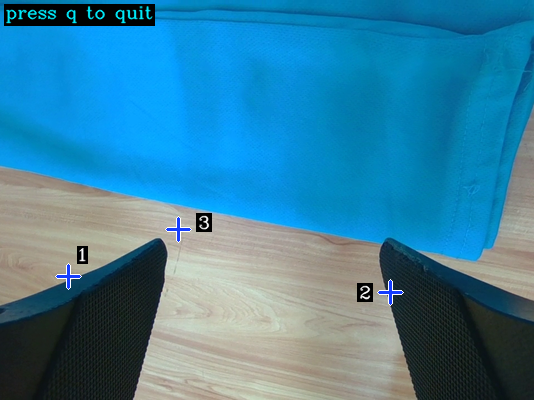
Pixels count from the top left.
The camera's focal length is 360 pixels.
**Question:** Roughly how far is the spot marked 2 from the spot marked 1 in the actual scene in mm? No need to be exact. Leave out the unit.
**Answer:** 295

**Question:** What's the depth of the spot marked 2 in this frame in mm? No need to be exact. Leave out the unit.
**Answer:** 137

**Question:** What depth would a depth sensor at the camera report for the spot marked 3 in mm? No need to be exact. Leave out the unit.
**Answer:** 265

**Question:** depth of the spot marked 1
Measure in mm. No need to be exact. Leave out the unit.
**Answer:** 325

